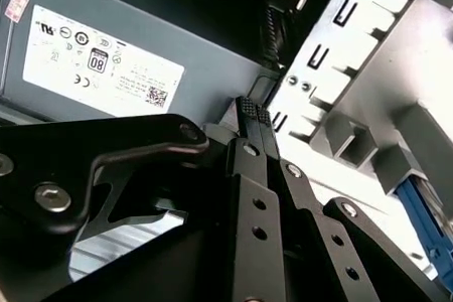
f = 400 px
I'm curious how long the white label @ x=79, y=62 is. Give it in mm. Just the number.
77
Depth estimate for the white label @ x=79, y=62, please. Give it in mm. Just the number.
205
